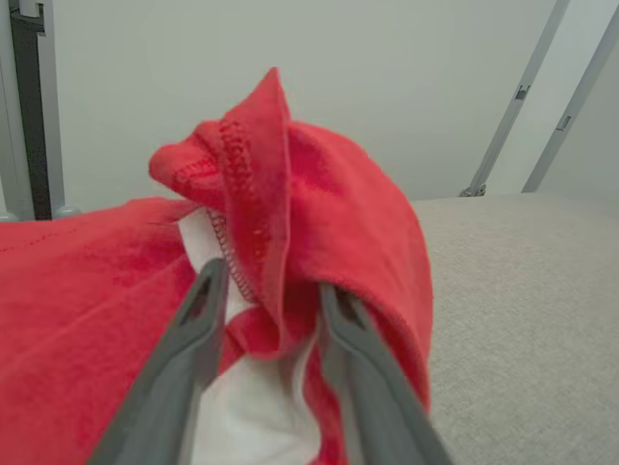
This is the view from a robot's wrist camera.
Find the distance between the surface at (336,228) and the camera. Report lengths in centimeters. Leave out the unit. 9.9
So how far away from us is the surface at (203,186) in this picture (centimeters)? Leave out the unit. 11.4
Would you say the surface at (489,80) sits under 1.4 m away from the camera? Yep.
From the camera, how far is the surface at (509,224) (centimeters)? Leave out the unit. 50.9
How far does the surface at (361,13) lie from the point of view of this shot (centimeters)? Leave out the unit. 65.4
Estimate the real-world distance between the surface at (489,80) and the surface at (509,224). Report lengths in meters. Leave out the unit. 0.566
